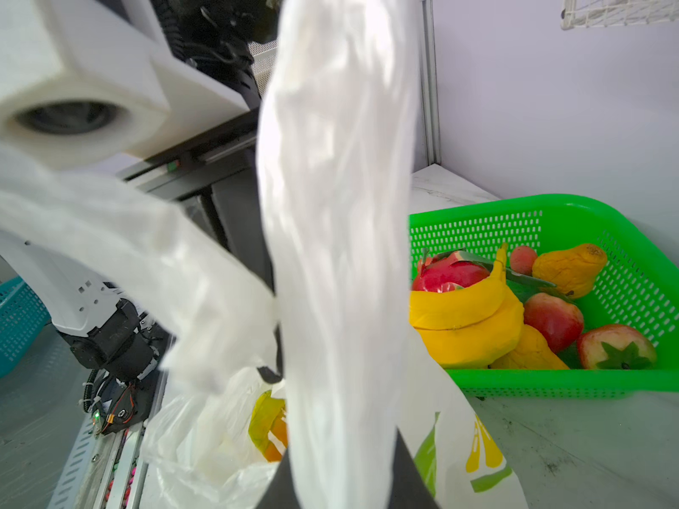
the red apple near column 553, row 319 to the green calyx near column 618, row 348 straight line - 5.9 cm.
how much farther the yellow pear near column 570, row 268 is than the green calyx near column 618, row 348 - 7.6 cm.
the red apple near column 553, row 319/the green basket near column 661, row 378 farther from lens - The red apple.
